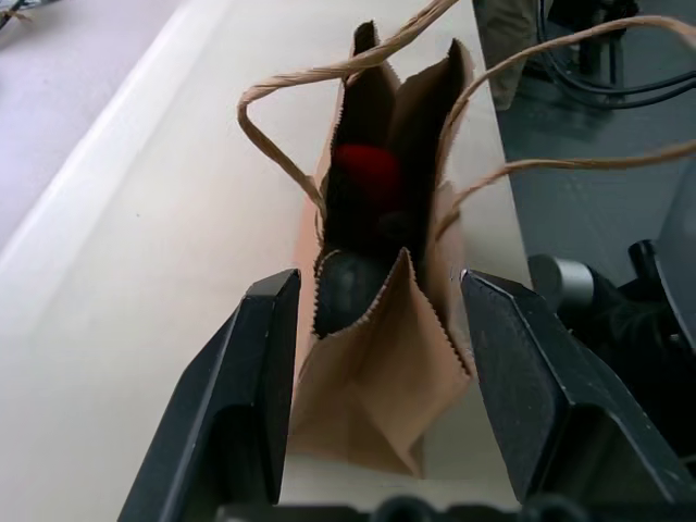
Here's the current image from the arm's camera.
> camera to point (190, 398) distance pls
Roughly 0.063 m
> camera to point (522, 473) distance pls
Roughly 0.070 m
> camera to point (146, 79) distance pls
Roughly 0.425 m
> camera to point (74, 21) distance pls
Roughly 0.484 m
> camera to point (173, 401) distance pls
Roughly 0.064 m
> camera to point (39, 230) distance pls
Roughly 0.309 m
